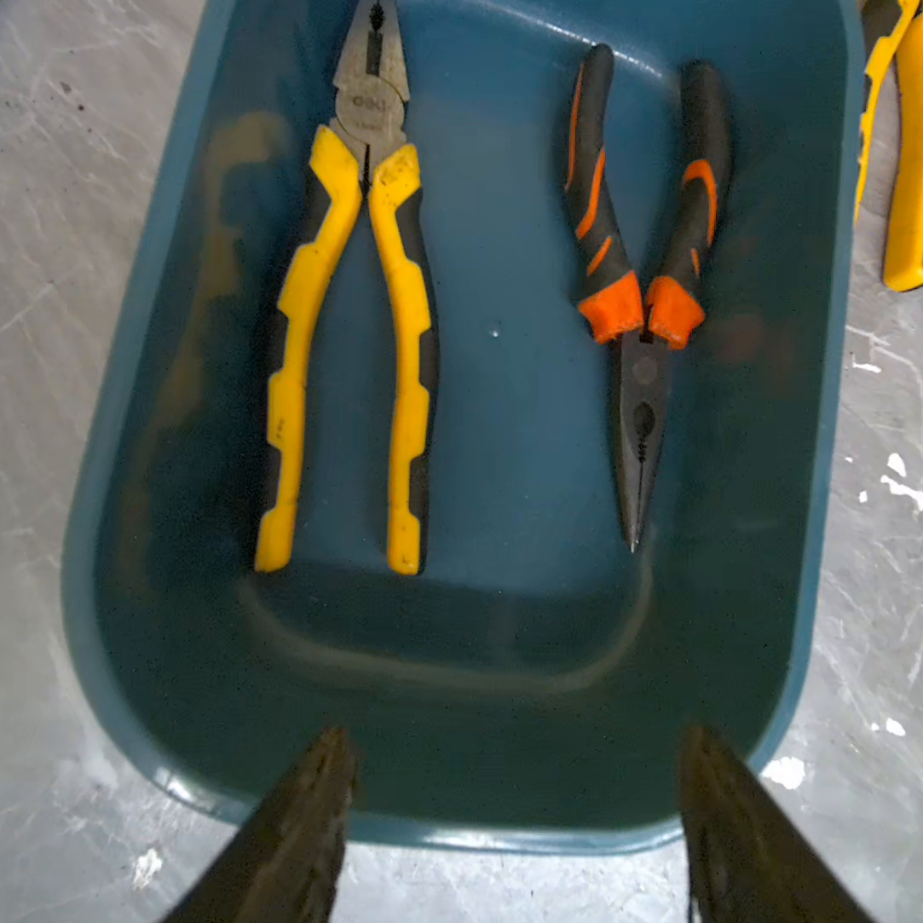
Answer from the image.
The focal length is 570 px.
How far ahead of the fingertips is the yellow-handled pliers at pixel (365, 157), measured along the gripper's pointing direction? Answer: 130 mm
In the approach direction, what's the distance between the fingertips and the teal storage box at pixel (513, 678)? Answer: 67 mm
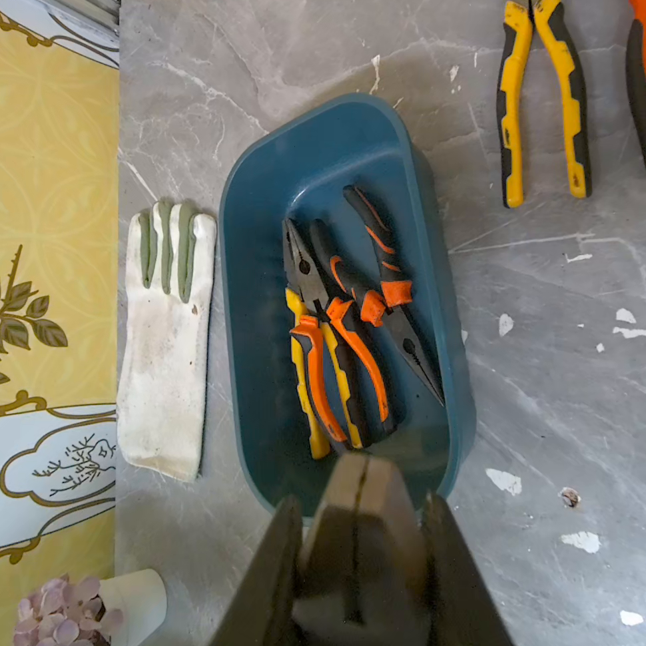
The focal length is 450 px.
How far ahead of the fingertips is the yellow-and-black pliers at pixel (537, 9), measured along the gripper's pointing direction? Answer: 250 mm
